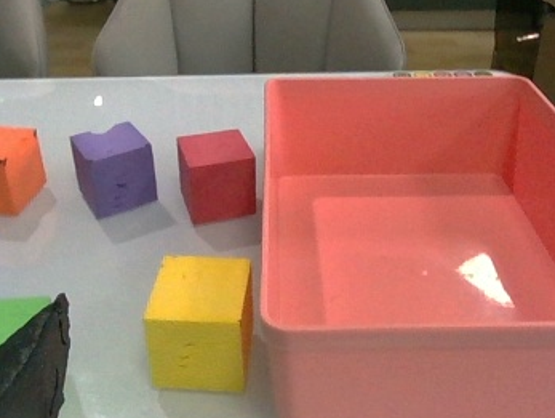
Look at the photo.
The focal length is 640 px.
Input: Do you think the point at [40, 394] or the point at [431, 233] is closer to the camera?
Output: The point at [40, 394] is nearer.
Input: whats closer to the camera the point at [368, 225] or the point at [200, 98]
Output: Should be the point at [368, 225].
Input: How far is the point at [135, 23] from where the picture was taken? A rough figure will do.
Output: It's roughly 96 cm from the lens.
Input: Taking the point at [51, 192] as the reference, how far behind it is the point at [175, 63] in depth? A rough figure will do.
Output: About 45 cm.
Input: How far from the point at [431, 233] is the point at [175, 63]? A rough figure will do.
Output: That's roughly 65 cm.
